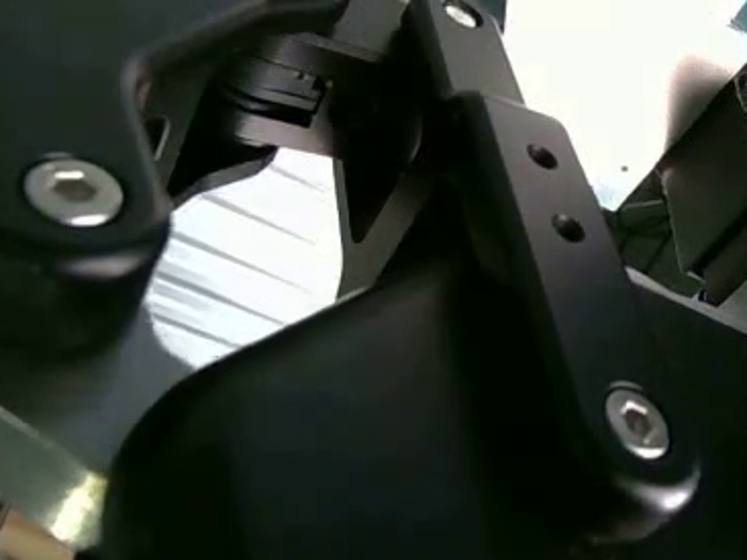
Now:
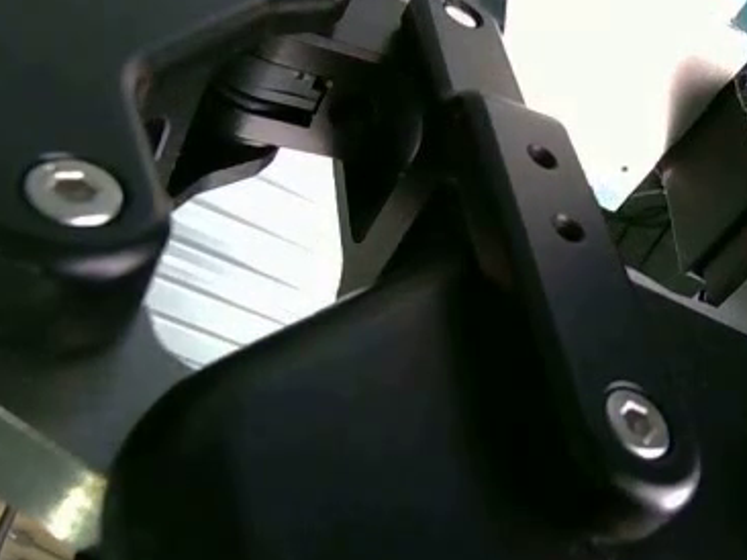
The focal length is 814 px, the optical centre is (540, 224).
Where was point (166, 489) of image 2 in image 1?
on the gripper
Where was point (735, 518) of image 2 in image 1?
on the gripper
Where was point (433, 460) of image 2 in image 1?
on the gripper
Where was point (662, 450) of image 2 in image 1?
on the gripper
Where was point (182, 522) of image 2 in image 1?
on the gripper
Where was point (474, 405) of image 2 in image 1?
on the gripper
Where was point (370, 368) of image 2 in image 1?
on the gripper
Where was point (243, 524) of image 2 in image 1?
on the gripper
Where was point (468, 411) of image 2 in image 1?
on the gripper
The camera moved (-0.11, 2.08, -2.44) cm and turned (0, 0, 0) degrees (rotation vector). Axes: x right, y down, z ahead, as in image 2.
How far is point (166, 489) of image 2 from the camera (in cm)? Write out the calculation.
In image 1: it moves with the camera, so can't triangulate
Estimated depth ~ 5.6 cm
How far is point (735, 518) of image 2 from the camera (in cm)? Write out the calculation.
In image 1: it moves with the camera, so can't triangulate
Estimated depth ~ 7.8 cm
